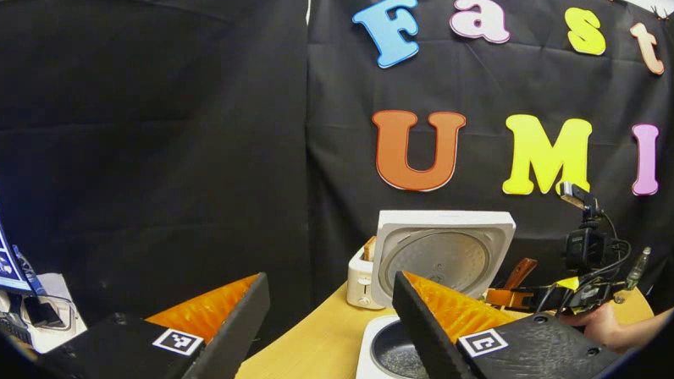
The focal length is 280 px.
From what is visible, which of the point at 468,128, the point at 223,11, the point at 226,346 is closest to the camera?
the point at 226,346

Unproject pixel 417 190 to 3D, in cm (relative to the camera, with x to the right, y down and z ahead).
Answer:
(27.4, 0.9, 89.0)

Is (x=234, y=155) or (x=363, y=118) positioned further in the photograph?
(x=363, y=118)

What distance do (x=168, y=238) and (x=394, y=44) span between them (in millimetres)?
1012

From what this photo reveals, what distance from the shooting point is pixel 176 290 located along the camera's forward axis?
2.033 ft

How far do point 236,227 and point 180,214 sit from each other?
0.603ft

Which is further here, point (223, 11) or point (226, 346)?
point (223, 11)

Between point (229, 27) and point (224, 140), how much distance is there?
385mm

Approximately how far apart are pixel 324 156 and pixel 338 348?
707mm

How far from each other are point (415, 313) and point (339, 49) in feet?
3.341

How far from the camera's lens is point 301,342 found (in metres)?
0.502

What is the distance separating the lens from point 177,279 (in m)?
0.622

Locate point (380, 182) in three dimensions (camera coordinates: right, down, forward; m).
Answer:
(0.150, -0.027, 0.922)

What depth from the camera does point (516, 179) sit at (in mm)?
754

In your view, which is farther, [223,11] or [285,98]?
[285,98]

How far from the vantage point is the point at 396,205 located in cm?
91.7

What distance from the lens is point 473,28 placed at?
0.710 m

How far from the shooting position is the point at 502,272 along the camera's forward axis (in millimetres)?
760

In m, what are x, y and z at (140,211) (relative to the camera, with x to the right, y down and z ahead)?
(-0.476, 0.079, 0.535)

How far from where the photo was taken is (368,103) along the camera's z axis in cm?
90.3

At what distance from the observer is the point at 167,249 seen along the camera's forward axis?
1.960ft

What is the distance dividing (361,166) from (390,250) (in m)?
0.565

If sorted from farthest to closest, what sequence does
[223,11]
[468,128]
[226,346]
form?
[468,128]
[223,11]
[226,346]
